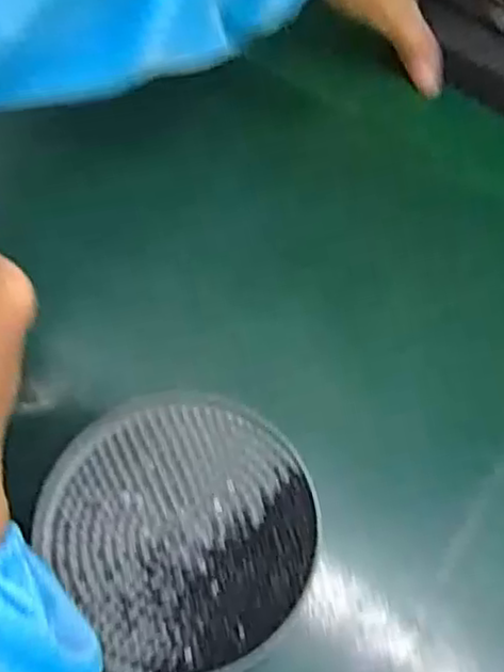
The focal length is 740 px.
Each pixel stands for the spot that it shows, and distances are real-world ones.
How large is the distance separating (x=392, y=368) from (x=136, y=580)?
0.865 ft

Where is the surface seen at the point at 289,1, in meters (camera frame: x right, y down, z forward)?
(0.017, -0.145, 0.329)

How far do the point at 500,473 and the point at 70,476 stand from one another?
190 mm

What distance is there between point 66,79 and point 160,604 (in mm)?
226

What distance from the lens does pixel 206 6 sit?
316mm

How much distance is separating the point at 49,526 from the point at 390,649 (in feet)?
0.502

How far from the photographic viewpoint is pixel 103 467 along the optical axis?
322mm

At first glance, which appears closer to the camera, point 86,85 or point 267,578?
point 267,578

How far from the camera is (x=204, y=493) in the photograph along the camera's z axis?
31.7 cm

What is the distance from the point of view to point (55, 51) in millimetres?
318

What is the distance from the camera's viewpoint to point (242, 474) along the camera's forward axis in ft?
1.047

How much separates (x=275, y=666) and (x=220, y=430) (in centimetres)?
10.3

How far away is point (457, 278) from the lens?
477 millimetres

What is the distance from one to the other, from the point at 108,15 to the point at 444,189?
0.759 ft

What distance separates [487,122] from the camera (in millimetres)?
426

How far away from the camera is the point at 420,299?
0.492 m

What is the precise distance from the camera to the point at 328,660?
0.305 metres

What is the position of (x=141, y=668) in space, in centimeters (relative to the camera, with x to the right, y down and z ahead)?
(-4.3, 13.2, 29.0)

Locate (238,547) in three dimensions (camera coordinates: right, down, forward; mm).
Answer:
(-5, 89, 308)
